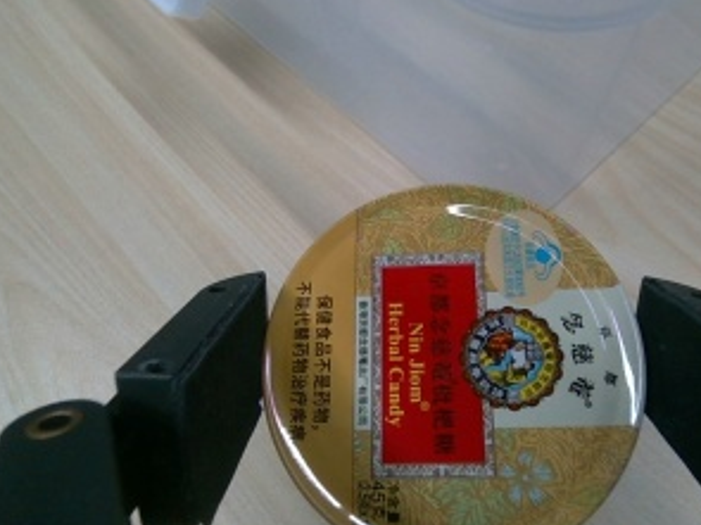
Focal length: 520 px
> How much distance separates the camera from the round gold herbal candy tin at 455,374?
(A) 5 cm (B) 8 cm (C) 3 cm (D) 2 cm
(B)
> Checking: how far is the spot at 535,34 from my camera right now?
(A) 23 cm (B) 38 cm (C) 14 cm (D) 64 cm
(A)
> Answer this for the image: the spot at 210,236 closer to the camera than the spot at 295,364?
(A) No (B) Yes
(A)
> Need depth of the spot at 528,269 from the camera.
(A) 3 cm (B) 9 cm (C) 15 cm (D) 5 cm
(B)
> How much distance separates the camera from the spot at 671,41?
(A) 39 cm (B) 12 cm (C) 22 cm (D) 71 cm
(C)
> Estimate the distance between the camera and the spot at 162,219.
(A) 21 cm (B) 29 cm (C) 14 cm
(A)
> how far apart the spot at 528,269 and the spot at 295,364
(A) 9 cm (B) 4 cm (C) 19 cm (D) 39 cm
(B)
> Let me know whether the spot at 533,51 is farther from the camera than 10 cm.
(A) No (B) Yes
(B)
